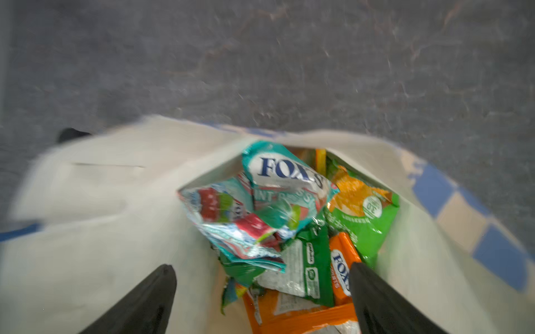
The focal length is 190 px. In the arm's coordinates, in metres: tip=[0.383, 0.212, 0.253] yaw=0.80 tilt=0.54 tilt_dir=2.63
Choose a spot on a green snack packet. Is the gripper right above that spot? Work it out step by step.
Green snack packet: pixel (361, 210)
Where the gripper would land: (272, 228)
Offset right in the image ≈ 0.095 m
Offset up in the image ≈ 0.010 m
Image right, in the arm's axes = (cos(yaw), sin(yaw)) = (cos(0.80), sin(0.80)) = (0.697, 0.717)
Image up, in the arm's axes = (-sin(yaw), cos(yaw)) = (-0.717, 0.697)
Move = offset right × image right + offset up × image up = 0.095 × (0.697, 0.717) + 0.010 × (-0.717, 0.697) = (0.059, 0.075) m
Target = tip + move = (0.383, 0.212) + (0.059, 0.075) = (0.442, 0.287) m
Length of the move = √(0.059² + 0.075²) = 0.095 m
Lined up (within 0.02 m)? 0.095 ≥ 0.02, so no
